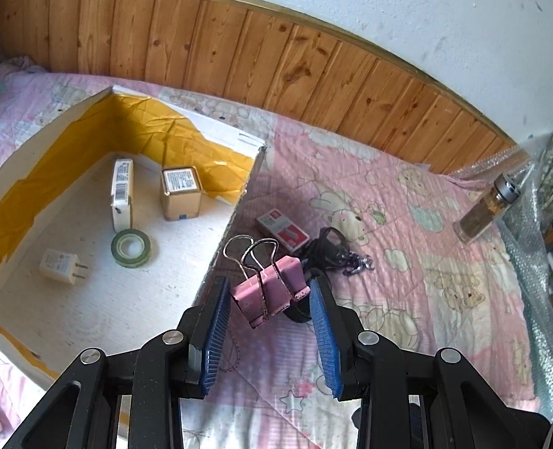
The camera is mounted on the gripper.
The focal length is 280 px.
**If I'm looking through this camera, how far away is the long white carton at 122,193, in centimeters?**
27.7 cm.

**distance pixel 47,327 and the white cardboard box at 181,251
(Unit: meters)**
0.186 m

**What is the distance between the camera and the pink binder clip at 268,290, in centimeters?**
Depth: 12.6 cm.

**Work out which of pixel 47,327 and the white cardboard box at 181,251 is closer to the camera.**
Going with pixel 47,327.

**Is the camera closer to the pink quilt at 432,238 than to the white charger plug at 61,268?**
Nope.

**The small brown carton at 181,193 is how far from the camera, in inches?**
The depth is 12.3 in.

